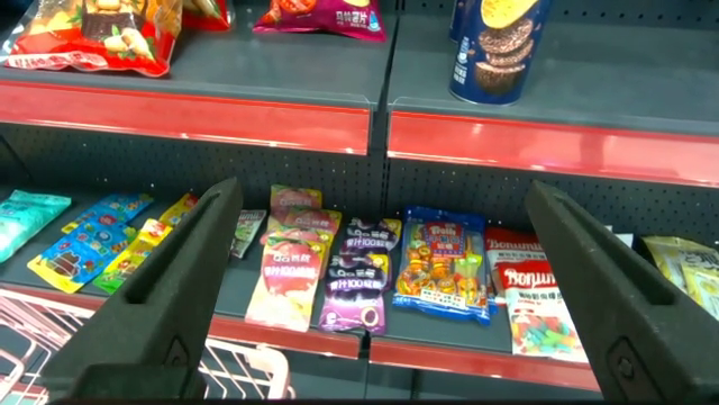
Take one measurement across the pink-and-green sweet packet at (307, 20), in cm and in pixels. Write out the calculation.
Physical span ≈ 15.5 cm
Opposite edges: (258, 20), (381, 20)
Span in the image = 381 − 258 = 123 px
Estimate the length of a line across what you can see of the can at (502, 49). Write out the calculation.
Physical span ≈ 5.9 cm
Opposite edges: (460, 41), (532, 55)
Span in the image = √((532 − 460)² + (55 − 41)²) = 73 px
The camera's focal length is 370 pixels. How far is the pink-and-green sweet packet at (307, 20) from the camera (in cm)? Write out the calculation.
Depth = focal length × physical span ÷ span in the image = 370 × 15.5 ÷ 123 = 46.6 cm
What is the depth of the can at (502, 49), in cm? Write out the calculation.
Depth = focal length × physical span ÷ span in the image = 370 × 5.9 ÷ 73 = 29.9 cm
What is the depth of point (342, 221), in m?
0.763
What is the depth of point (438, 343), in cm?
58.6
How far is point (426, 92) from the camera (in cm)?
34.3
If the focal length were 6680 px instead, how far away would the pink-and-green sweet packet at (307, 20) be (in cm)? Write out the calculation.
Depth = focal length × physical span ÷ span in the image = 6680 × 15.5 ÷ 123 = 841.8 cm
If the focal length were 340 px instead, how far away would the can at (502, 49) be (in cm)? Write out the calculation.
Depth = focal length × physical span ÷ span in the image = 340 × 5.9 ÷ 73 = 27.5 cm
